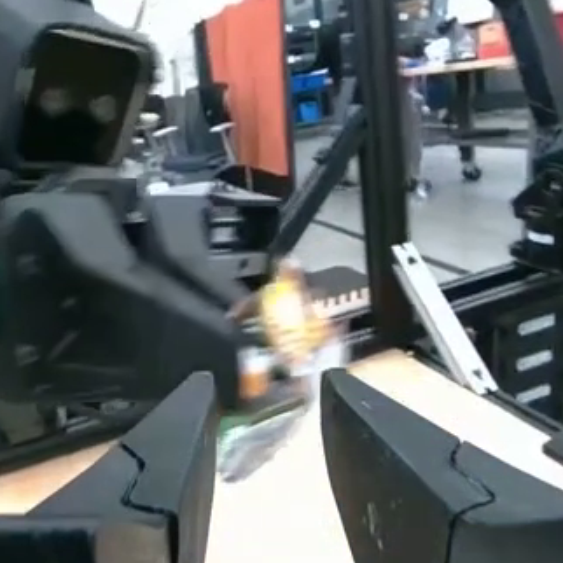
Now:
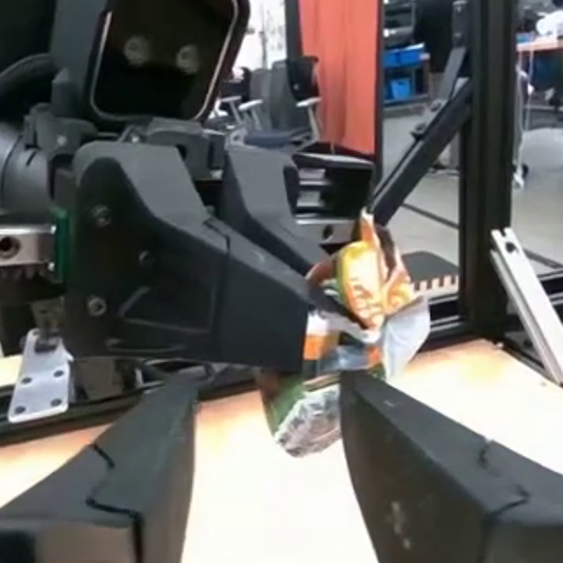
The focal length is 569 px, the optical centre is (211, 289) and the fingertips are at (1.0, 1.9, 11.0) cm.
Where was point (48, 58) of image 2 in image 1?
out of view
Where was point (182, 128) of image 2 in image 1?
[101, 174]
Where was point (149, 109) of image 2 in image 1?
[65, 155]
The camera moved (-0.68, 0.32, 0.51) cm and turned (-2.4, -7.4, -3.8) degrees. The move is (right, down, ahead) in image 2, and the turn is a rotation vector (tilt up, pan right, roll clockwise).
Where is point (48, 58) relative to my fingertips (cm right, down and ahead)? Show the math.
Same point in image 1: out of view, so can't triangulate
Depth by eye ~ 20.8 cm
Right of the camera = (x - centre x) * depth / focal length = (48 - 211) * 20.8 / 569 = -6.0 cm
Down from the camera = (y - centre y) * depth / focal length = (58 - 289) * 20.8 / 569 = -8.4 cm
Offset = (right, down, depth) - fingertips = (-6.0, -8.4, 20.8) - (1.0, 1.9, 11.0) = (-7.0, -10.3, 9.8) cm
Would the fingertips close on that exact spot? no
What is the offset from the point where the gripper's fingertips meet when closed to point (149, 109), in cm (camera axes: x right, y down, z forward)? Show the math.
Same point in image 1: (65, 155)
Lens distortion: too large to triangulate
Depth by eye ~ 18.6 cm
Right of the camera = (x - centre x) * depth / focal length = (149 - 211) * 18.6 / 569 = -2.0 cm
Down from the camera = (y - centre y) * depth / focal length = (109 - 289) * 18.6 / 569 = -5.9 cm
Offset = (right, down, depth) - fingertips = (-2.0, -5.9, 18.6) - (1.0, 1.9, 11.0) = (-3.0, -7.8, 7.6) cm
Would the fingertips close on that exact spot? no
